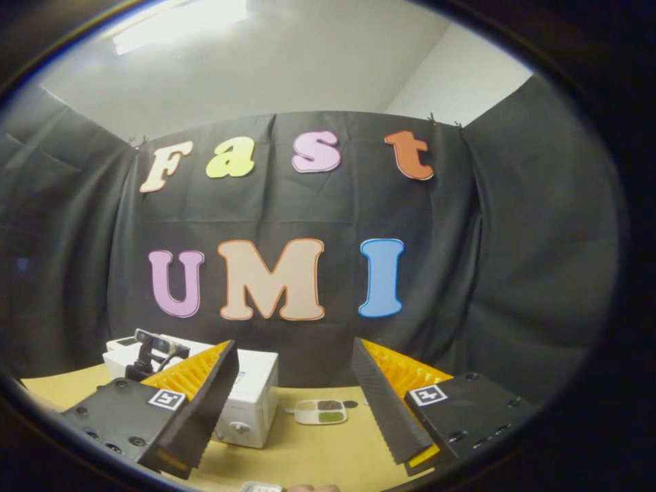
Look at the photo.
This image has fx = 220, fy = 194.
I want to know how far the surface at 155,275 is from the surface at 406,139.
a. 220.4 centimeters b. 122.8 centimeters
b.
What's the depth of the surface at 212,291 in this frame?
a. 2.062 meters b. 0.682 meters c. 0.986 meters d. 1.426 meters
b.
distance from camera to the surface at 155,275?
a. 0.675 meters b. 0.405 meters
a.
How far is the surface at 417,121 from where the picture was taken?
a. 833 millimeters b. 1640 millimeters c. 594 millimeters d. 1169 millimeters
a.
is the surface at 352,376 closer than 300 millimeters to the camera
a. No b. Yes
a.
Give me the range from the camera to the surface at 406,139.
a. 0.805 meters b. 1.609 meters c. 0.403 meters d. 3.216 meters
a.
